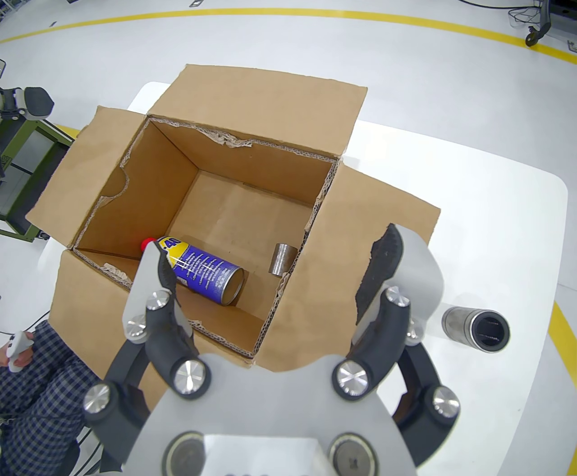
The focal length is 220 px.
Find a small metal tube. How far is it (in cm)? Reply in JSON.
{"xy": [285, 253], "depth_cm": 34.8}
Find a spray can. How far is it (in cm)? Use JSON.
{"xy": [205, 273], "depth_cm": 33.2}
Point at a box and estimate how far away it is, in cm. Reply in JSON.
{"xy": [233, 166], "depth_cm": 37.1}
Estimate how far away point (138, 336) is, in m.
0.078
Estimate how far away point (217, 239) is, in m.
0.414
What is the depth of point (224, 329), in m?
0.246
